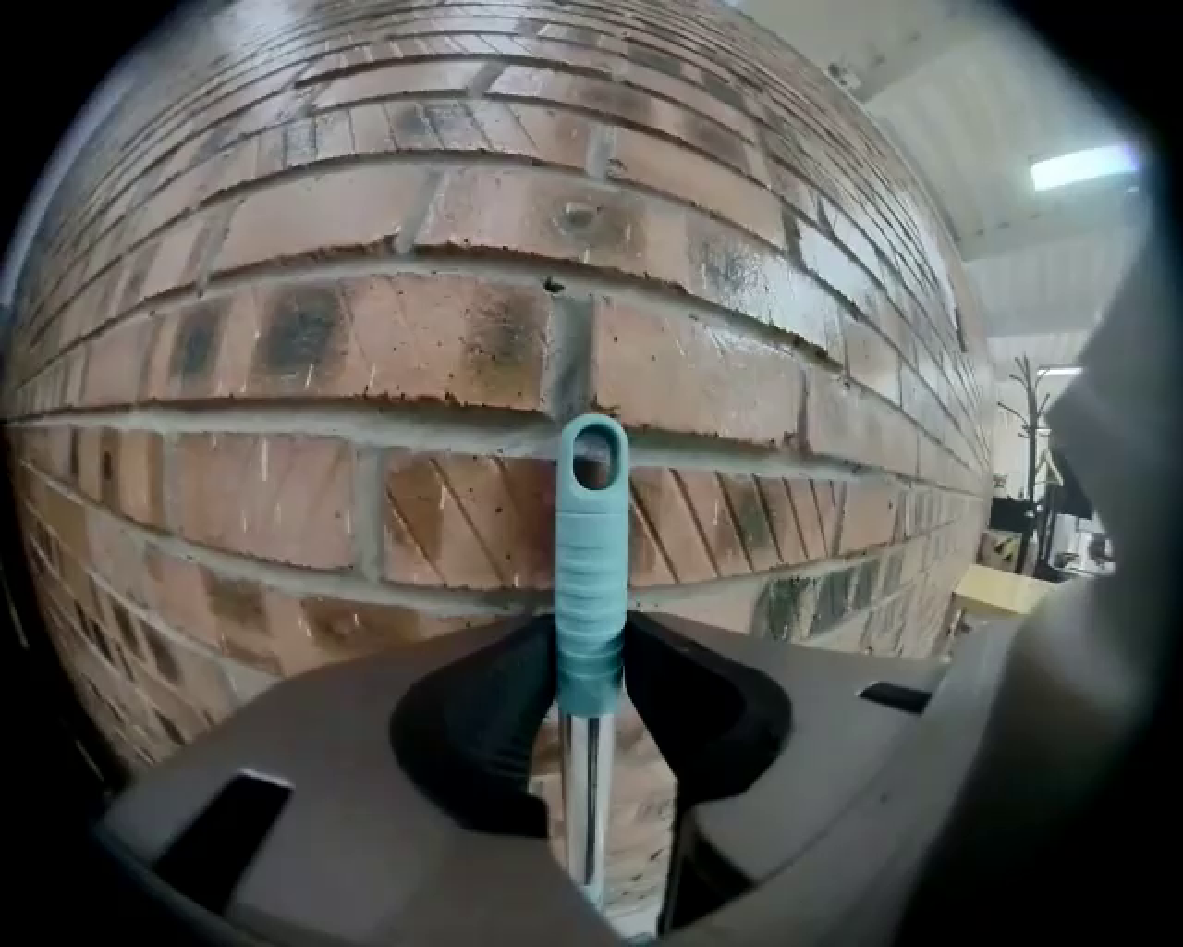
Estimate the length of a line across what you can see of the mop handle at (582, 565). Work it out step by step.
True size ~ 2.5 cm
Endpoints: (556, 565), (628, 566)
Apparent size = sqrt((628 - 556)**2 + (566 - 565)**2) = 72 px
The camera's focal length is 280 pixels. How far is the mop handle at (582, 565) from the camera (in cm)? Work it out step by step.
Depth = focal length * true size / apparent size = 280 * 2.5 / 72 = 9.7 cm
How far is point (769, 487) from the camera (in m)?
0.13
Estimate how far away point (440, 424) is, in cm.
8.7
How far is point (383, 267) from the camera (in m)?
0.07
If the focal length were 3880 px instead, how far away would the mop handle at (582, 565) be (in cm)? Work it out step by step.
Depth = focal length * true size / apparent size = 3880 * 2.5 / 72 = 134.7 cm
